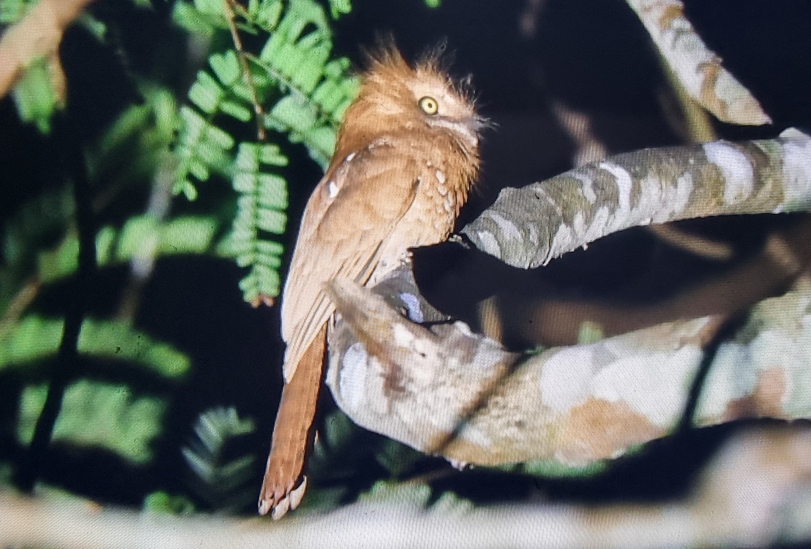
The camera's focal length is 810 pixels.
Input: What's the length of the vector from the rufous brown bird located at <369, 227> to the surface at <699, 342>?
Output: 14.3 cm
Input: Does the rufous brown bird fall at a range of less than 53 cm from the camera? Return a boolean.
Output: true
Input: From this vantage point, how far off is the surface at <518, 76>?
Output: 34.4 cm
